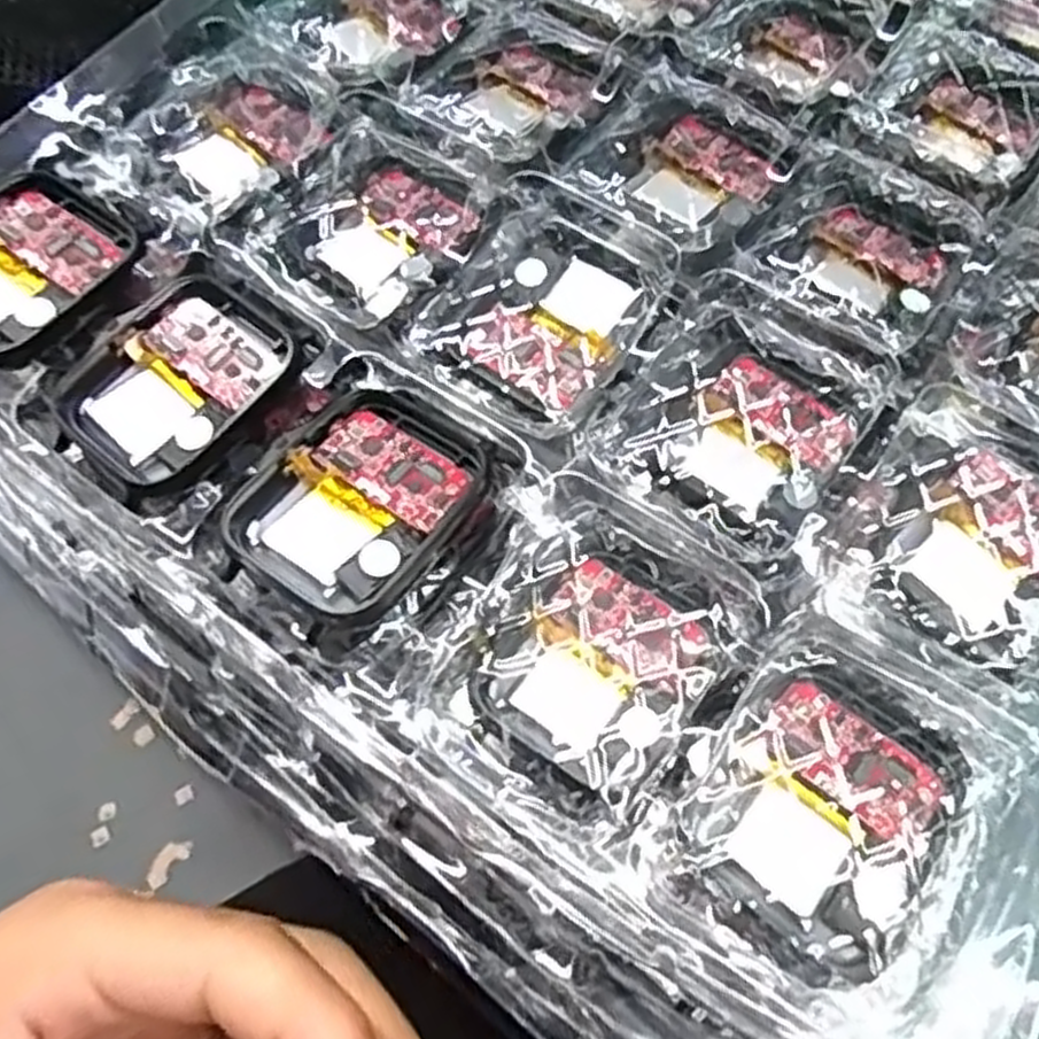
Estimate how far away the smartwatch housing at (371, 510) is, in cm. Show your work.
Endpoints: (438, 414), (277, 589)
Physical span ≈ 4.5 cm
Span in pixels = √((438 − 277)² + (589 − 414)²) = 238 px
Focal length ≈ 900 px
Depth = focal length × physical span ÷ span in pixels = 900 × 4.5 ÷ 238 = 17.0 cm
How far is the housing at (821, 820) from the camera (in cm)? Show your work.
Endpoints: (900, 695), (751, 948)
Physical span ≈ 4.8 cm
Span in pixels = √((900 − 751)² + (948 − 695)²) = 294 px
Depth = focal length × physical span ÷ span in pixels = 900 × 4.8 ÷ 294 = 14.7 cm
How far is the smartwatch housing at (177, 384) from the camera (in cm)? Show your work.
Endpoints: (252, 305), (103, 475)
Physical span ≈ 4.8 cm
Span in pixels = √((252 − 103)² + (475 − 305)²) = 226 px
Depth = focal length × physical span ÷ span in pixels = 900 × 4.8 ÷ 226 = 19.1 cm
